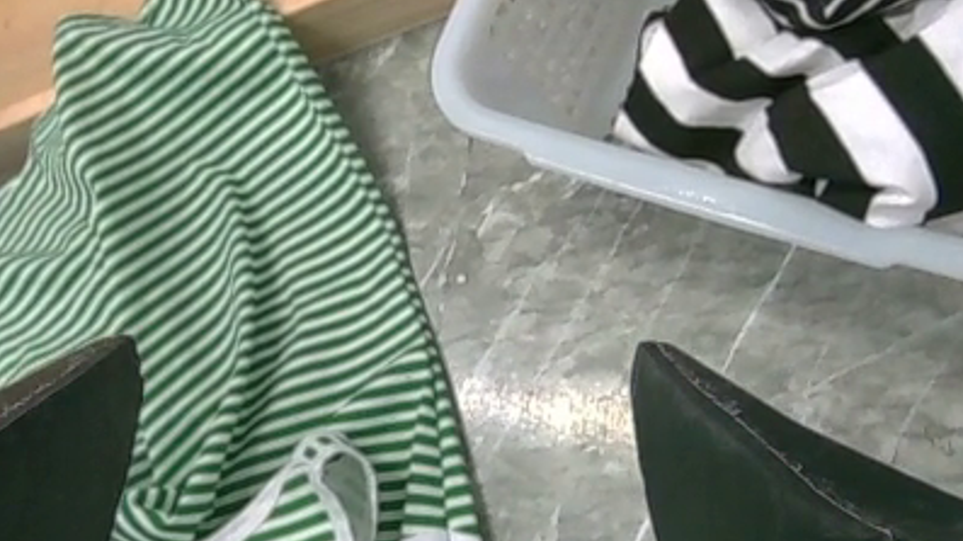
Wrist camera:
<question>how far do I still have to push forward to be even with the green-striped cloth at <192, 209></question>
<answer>29.1 centimetres or so.</answer>
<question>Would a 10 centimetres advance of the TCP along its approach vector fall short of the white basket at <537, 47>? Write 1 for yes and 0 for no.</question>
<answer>1</answer>
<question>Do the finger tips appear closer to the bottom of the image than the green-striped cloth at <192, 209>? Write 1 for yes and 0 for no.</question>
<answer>1.</answer>
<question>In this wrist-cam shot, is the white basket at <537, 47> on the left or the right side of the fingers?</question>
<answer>Right, as far as I can tell.</answer>
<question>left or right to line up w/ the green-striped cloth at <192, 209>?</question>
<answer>Left.</answer>
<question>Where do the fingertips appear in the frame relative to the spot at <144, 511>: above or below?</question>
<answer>The fingertips appear above the spot at <144, 511> in the frame.</answer>
